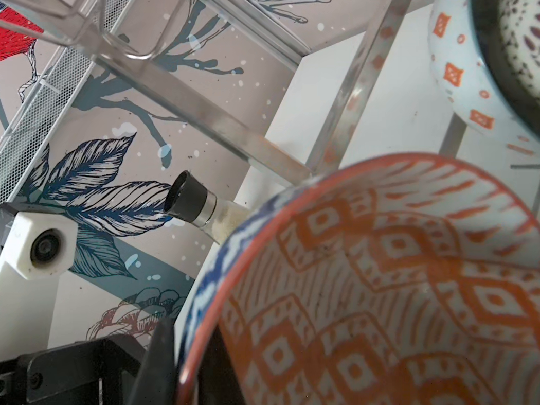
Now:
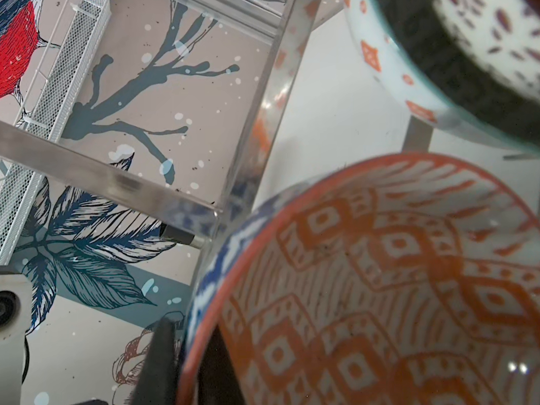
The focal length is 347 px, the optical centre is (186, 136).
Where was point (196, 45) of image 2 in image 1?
[208, 42]
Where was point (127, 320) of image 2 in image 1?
[107, 290]
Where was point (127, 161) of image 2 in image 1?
[128, 140]
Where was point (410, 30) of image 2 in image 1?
[494, 60]
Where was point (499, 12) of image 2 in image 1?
out of view
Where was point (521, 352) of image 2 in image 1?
moved
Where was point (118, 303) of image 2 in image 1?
[100, 273]
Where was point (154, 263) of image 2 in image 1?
[140, 239]
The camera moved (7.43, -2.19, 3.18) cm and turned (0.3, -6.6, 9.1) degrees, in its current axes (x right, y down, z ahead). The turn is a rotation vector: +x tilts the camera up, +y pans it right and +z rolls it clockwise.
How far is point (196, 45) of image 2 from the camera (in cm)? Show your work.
In image 1: (208, 42)
Lens distortion: small, but non-square pixels can throw off triangulation
Estimated depth ≈ 63.4 cm
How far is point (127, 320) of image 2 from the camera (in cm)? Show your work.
In image 1: (107, 290)
Lens distortion: small, but non-square pixels can throw off triangulation
Estimated depth ≈ 58.9 cm
